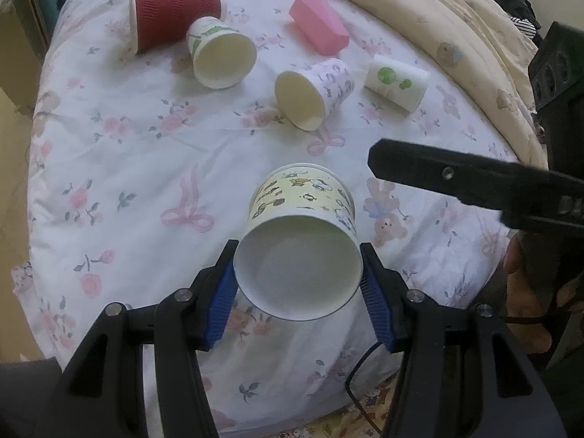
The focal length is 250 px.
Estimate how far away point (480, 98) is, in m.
0.375
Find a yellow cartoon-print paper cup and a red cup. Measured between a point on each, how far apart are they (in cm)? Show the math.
Yellow cartoon-print paper cup: pixel (298, 261), depth ≈ 9.5 cm
Red cup: pixel (162, 17), depth ≈ 21.3 cm
Difference across the image ≈ 27.6 cm
Depth difference = 21.3 - 9.5 = 11.8 cm
Distance = √(difference across the image² + depth difference²) = √(27.6² + 11.8²) = 30.0 cm
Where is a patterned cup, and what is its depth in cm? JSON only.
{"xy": [309, 94], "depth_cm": 23.2}
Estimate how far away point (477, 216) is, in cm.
29.2
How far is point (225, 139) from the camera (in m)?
0.243
